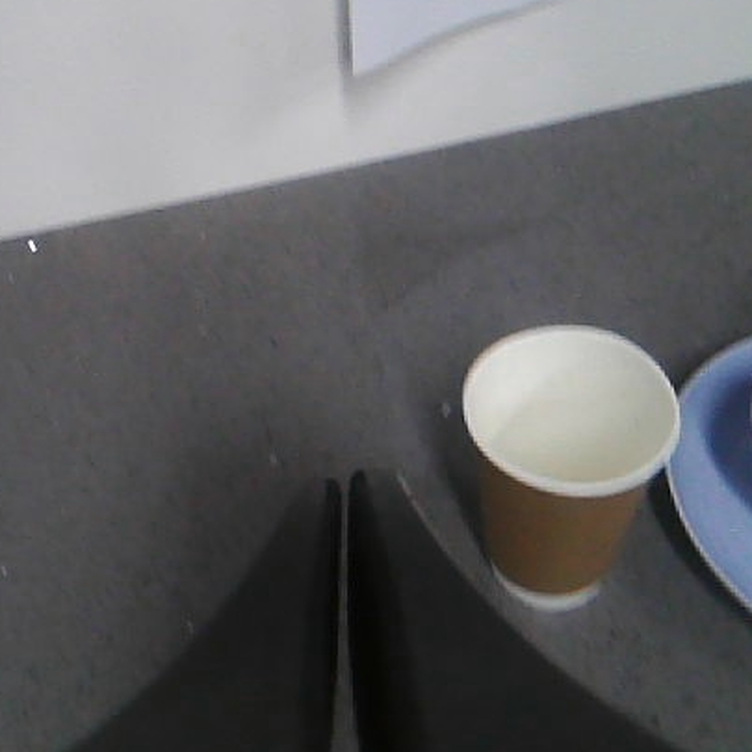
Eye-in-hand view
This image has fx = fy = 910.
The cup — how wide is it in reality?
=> 7.8 cm.
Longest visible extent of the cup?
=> 12.4 cm.
